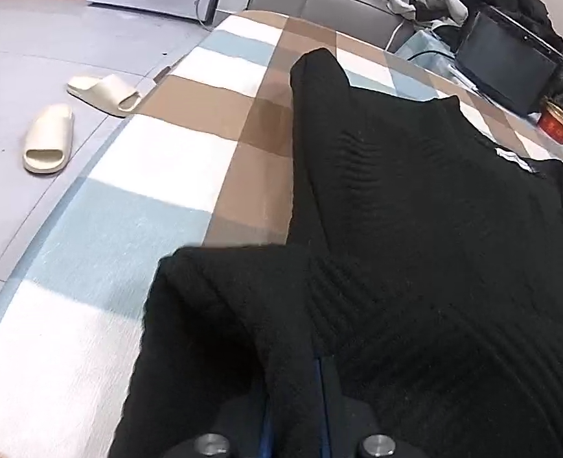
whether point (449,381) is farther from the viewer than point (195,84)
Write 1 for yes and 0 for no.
0
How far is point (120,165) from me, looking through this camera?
21.7 centimetres from the camera.
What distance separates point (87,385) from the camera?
Estimated at 13.3 centimetres.
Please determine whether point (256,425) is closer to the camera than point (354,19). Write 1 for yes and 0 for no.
1
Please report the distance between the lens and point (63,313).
14.8 centimetres or so.
